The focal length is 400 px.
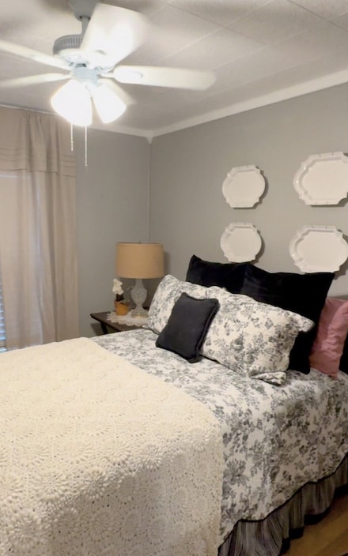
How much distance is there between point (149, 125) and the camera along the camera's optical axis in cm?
376

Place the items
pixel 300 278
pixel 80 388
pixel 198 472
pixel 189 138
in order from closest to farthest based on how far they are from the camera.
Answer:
pixel 198 472 → pixel 80 388 → pixel 300 278 → pixel 189 138

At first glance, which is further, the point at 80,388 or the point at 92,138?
the point at 92,138

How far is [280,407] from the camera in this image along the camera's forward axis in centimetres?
179

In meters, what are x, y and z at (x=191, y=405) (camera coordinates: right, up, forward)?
(0.07, -0.53, 1.61)

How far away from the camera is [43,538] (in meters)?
1.01

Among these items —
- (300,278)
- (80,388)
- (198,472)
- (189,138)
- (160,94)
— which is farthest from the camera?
(189,138)

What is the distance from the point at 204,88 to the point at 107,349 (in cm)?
176

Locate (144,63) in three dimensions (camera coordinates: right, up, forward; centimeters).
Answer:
(-16, 114, 232)

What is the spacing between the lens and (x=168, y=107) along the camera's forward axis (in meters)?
3.20

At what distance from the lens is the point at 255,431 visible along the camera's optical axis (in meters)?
1.66

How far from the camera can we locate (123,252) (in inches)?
134

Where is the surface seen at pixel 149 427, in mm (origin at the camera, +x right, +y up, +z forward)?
(-88, -550, 1412)

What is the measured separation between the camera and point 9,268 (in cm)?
320

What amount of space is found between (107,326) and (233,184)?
162 cm

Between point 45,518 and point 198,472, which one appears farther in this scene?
point 198,472

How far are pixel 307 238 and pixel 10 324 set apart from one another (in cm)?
234

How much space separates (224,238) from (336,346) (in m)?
1.30

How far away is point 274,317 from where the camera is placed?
2065 mm

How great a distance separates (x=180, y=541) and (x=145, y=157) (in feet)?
11.2

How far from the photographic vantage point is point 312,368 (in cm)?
221

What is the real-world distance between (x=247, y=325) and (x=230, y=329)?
0.11m

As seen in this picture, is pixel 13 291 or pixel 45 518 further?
pixel 13 291
